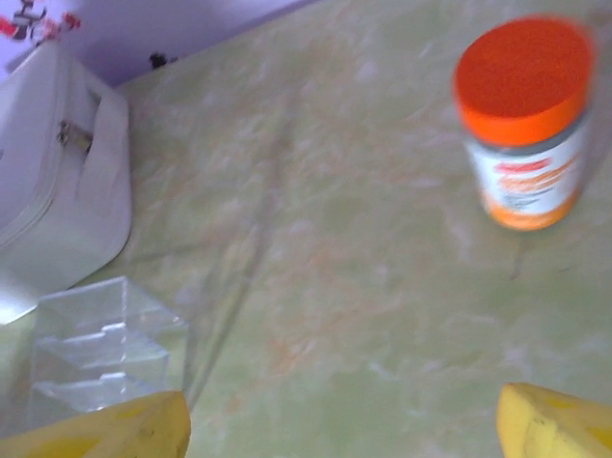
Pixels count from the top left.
Input: teleop check: sideways distance from claw to the bottle at pixel (524, 119), in centimeters?
Output: 7.0 centimetres right
Input: Find how much the bottle at pixel (524, 119) is above or below the end effector axis, per the wrist camera. Report lengths in centimeters.
Output: 5.3 centimetres up
